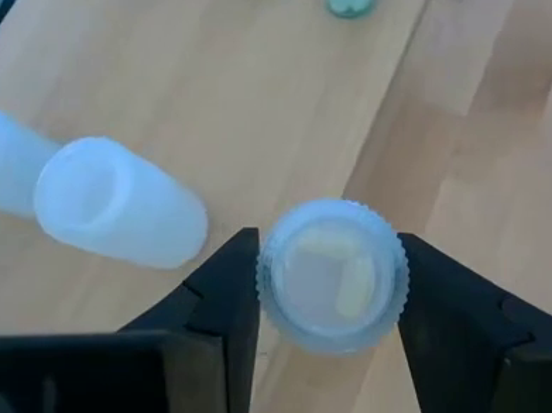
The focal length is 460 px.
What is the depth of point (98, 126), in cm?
20.3
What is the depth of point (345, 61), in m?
0.19
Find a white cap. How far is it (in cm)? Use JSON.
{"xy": [332, 261], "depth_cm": 9.4}
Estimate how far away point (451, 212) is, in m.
0.31
